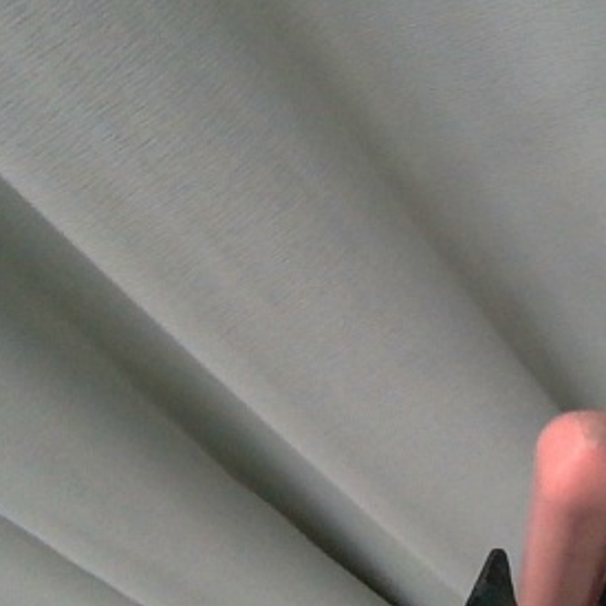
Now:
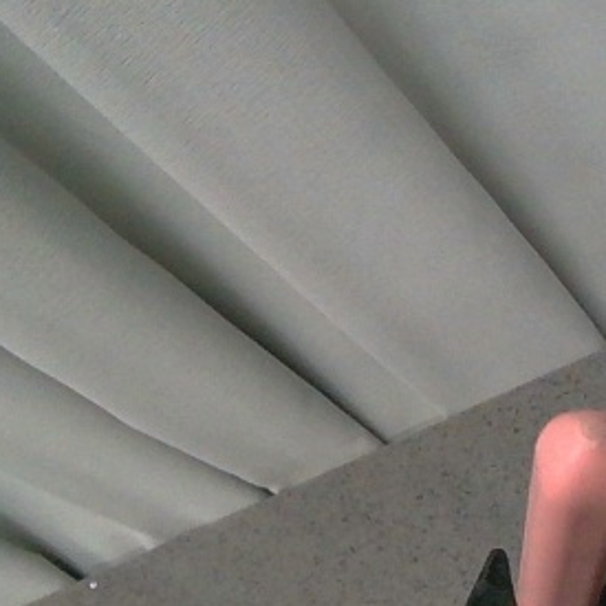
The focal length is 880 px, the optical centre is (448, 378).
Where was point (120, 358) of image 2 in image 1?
[218, 596]
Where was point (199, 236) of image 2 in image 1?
[308, 480]
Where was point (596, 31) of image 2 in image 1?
out of view
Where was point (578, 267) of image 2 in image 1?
out of view
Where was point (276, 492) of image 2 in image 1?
out of view
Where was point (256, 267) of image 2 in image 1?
[362, 512]
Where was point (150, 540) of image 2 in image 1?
out of view
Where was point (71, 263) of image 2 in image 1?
[184, 512]
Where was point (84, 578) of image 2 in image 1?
out of view
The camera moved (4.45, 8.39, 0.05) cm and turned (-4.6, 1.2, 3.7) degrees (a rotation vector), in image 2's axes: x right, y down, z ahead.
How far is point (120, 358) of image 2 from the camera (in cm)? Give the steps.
Match in image 1: (218, 596)
Lens distortion: small
Without the rotation = (218, 596) rotated by (4.6, -1.2, -3.7) degrees = (214, 538)
Disparity in y = 538 - 358 = 180 px
Pixels from centre = 538 - 378 = 160 px
Depth = (focal length * move down - pixels from centre * move ahead) / disparity = (880 * 8.39 - 160 * 0.05) / 180 = (7383.2 - 8) / 180 = 7375.2 / 180 = 41.0 cm
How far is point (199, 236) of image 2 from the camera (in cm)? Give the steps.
Match in image 1: (308, 480)
Lens distortion: small
Without the rotation = (308, 480) rotated by (4.6, -1.2, -3.7) degrees = (295, 419)
Disparity in y = 419 - 236 = 183 px
Pixels from centre = 419 - 378 = 41 px
Depth = (focal length * move down - pixels from centre * move ahead) / disparity = (880 * 8.39 - 41 * 0.05) / 183 = (7383.2 - 2.05) / 183 = 7381.15 / 183 = 40.3 cm
